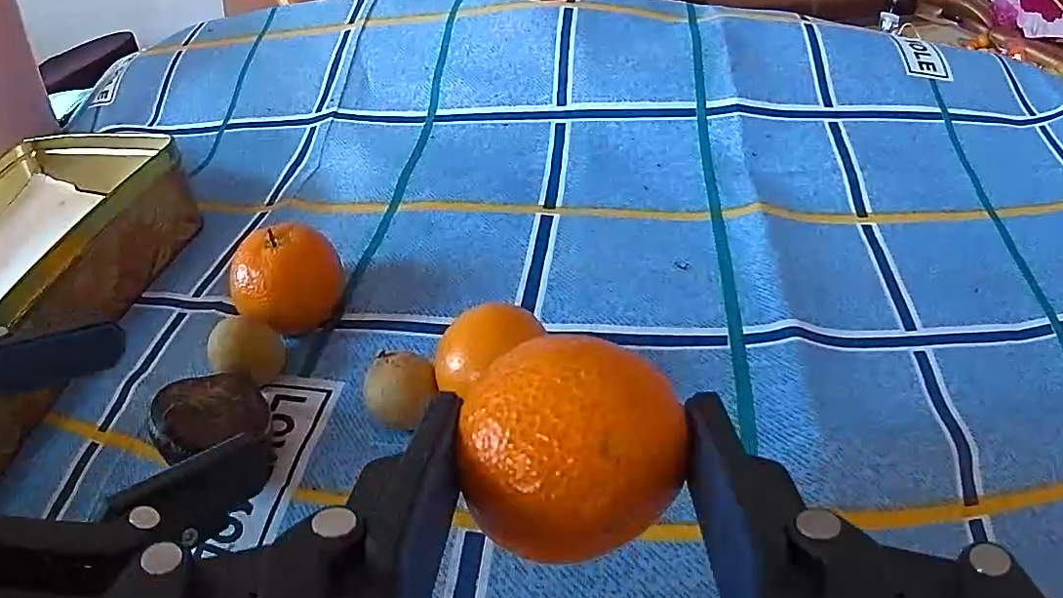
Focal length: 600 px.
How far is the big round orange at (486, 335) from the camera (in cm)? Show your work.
Actual size ≈ 3.3 cm
Opposite edges: (436, 376), (521, 308)
Size in pixels = √((521 - 436)² + (376 - 308)²) = 109 px
Distance from the camera = focal length × actual size / size in pixels = 600 × 3.3 / 109 = 18.2 cm
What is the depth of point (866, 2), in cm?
251.3
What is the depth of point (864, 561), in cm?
6.3
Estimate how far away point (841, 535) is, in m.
0.069
